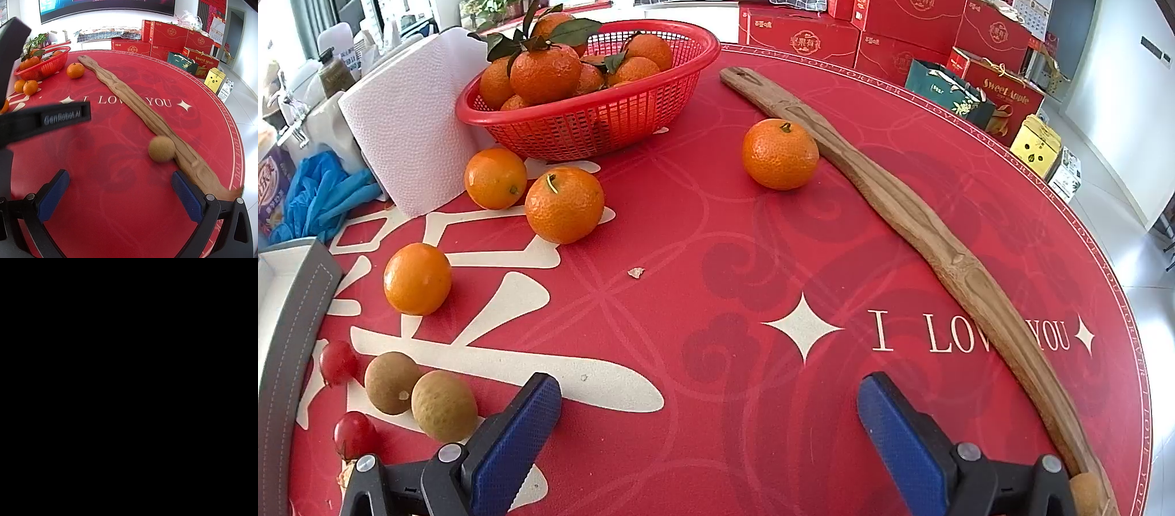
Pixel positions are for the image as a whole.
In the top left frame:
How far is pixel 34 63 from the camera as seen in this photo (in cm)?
19.8

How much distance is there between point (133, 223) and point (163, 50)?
1.467 m

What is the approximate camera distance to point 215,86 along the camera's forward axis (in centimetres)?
96.3

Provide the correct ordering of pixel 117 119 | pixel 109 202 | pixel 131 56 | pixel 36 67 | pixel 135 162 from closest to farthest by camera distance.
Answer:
1. pixel 109 202
2. pixel 135 162
3. pixel 117 119
4. pixel 36 67
5. pixel 131 56

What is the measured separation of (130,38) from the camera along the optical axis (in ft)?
3.913

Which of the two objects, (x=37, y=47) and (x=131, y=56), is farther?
(x=37, y=47)

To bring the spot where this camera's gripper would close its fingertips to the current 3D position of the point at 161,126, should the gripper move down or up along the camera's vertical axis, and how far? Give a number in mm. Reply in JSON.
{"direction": "up", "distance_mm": 47}

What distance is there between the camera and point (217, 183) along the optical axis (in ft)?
0.331

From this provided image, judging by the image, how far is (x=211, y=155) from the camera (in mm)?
130

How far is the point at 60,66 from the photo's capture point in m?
0.243

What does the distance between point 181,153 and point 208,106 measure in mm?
141

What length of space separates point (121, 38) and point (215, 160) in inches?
61.88

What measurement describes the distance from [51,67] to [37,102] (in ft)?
0.338

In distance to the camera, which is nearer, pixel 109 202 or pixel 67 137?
pixel 109 202

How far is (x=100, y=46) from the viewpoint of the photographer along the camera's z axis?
1.236 m

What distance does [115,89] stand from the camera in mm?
187

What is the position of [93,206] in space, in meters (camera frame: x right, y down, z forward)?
(-0.031, 0.069, 0.091)

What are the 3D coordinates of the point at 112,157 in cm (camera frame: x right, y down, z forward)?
(-1.7, 3.0, 12.3)

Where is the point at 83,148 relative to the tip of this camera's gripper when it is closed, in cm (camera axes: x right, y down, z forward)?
(-4.1, -2.1, 0.0)

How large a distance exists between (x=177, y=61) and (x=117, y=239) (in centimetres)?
127.2

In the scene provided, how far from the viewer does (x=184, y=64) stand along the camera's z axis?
3.076 ft

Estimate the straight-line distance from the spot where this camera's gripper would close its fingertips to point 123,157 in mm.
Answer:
14

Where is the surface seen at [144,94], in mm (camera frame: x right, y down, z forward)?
(26, -56, 196)

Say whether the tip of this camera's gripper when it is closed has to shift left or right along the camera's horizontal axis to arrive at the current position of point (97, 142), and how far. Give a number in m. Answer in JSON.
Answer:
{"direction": "left", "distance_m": 0.027}

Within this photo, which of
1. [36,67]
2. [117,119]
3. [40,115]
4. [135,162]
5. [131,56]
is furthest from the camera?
[131,56]

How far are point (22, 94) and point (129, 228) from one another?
324mm
